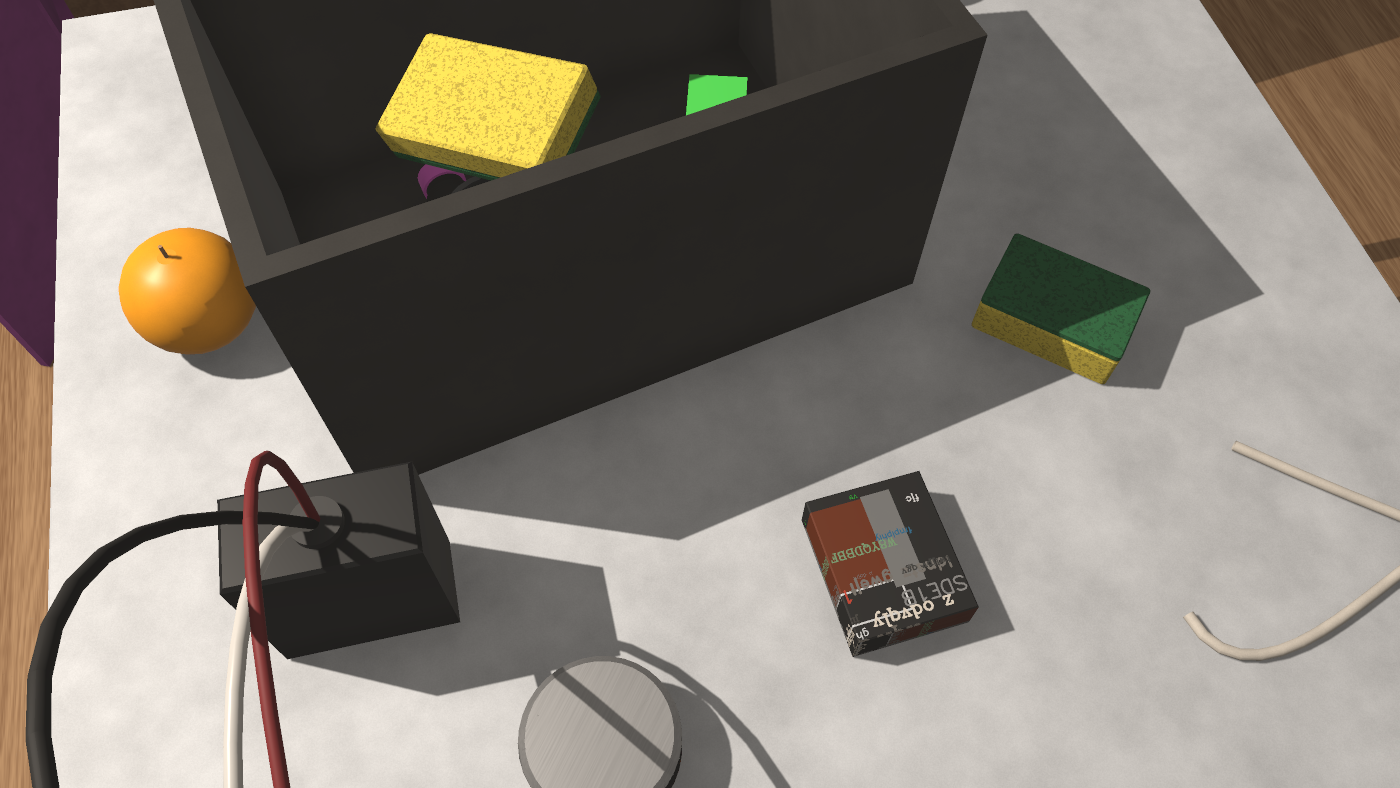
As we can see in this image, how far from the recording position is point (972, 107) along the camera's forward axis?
85.4 centimetres

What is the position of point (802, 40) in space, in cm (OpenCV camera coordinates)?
(6.8, -23.6, 76.7)

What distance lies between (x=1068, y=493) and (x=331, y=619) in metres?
0.434

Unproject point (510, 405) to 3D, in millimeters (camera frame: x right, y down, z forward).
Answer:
(-112, 7, 681)

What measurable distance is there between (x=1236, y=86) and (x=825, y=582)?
51.8cm

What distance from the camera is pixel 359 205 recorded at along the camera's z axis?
2.621ft

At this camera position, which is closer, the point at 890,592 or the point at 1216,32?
the point at 890,592

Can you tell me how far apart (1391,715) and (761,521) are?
1.197ft

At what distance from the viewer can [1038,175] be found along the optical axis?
823 millimetres

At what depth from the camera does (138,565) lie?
2.200 ft

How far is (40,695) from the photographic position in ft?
0.955

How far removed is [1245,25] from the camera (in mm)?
2209

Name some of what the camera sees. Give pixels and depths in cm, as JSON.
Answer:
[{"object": "sponge", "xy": [487, 108], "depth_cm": 67.0}]

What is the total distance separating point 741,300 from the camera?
2.284 feet

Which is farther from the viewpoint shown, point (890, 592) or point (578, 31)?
point (578, 31)

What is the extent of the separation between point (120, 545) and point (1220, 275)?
27.22 inches

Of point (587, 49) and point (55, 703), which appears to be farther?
point (587, 49)

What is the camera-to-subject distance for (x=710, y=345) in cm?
72.5
